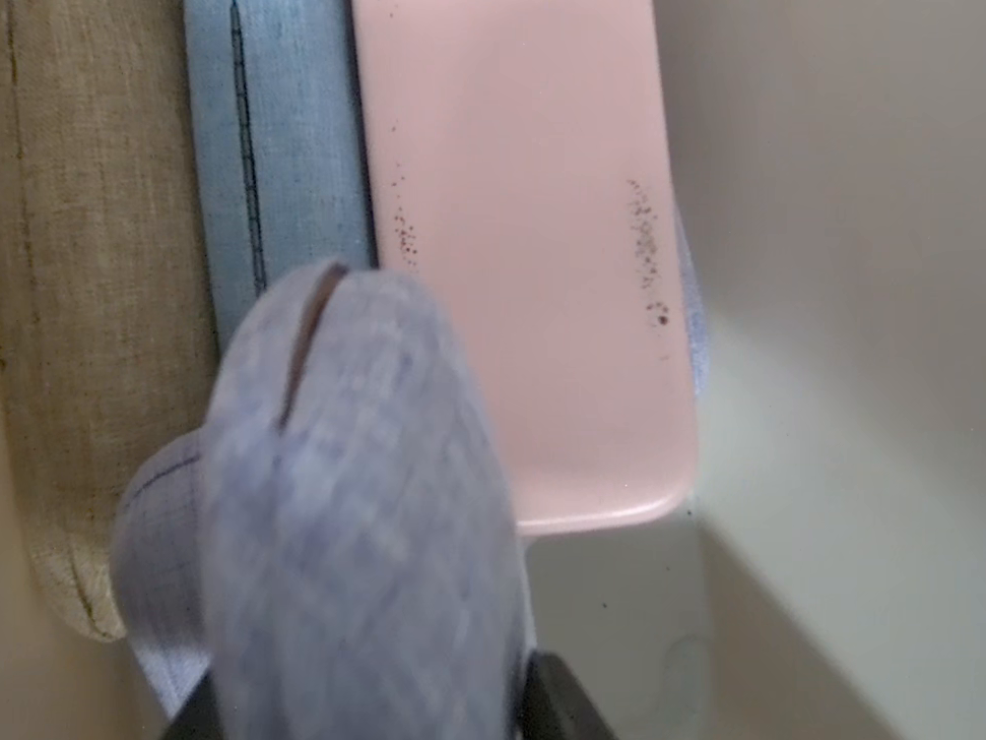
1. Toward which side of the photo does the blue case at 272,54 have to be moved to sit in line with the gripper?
Right
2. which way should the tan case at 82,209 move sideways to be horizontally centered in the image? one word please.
Right
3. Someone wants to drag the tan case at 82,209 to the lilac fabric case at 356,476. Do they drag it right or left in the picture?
Right
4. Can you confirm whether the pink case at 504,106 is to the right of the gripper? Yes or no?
Yes
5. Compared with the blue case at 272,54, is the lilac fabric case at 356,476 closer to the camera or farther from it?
Closer
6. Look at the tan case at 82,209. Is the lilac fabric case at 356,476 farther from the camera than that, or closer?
Closer
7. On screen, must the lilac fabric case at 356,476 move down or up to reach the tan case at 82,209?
Up
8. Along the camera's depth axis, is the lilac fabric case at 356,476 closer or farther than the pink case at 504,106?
Closer
